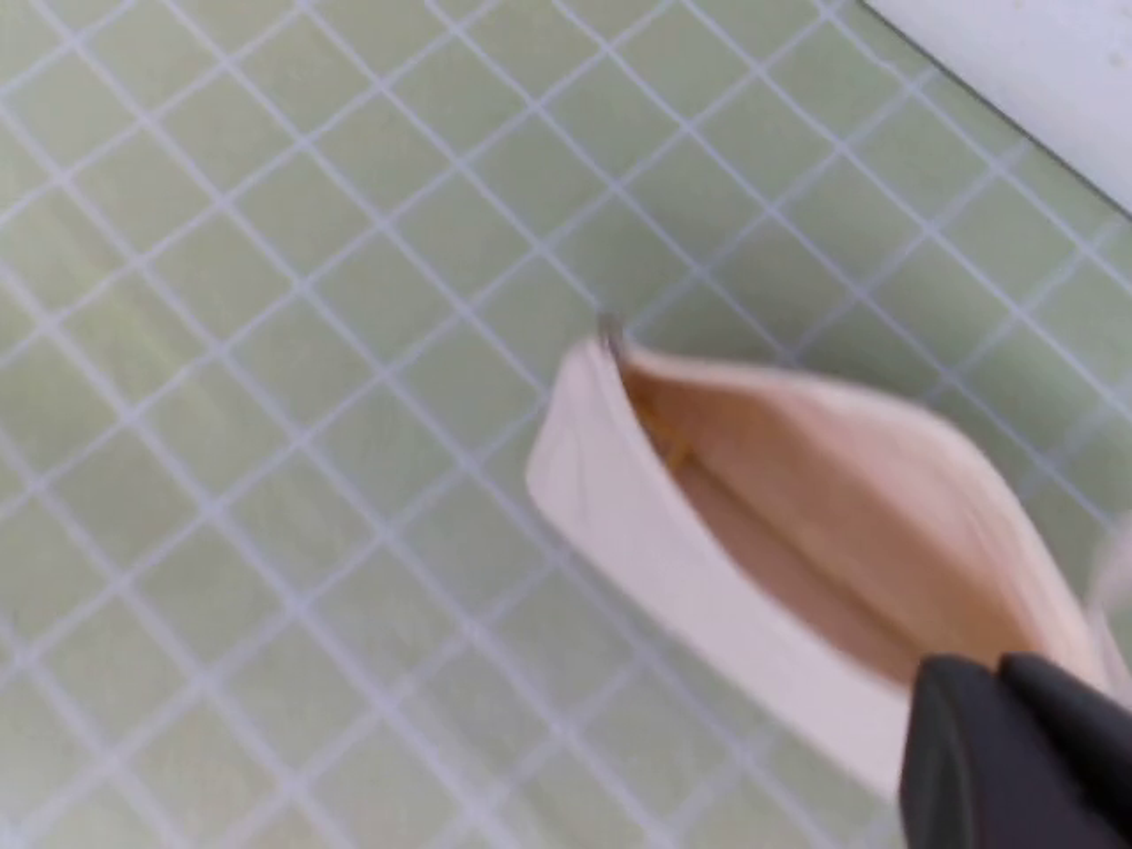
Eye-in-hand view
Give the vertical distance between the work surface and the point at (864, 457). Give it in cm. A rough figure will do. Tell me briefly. Its height is 8 cm.
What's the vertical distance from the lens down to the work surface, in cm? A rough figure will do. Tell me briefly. It's 39 cm up.
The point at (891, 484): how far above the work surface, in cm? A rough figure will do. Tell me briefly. It's 7 cm up.
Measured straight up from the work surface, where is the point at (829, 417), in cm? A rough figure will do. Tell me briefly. It's 9 cm up.
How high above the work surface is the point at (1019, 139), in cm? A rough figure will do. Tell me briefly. Its height is 0 cm.
